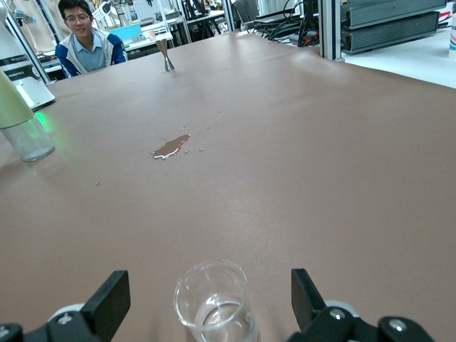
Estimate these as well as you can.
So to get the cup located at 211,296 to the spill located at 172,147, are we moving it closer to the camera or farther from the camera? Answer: Farther
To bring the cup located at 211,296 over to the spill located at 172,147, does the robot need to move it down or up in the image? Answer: Up
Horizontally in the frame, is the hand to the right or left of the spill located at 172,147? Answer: Right
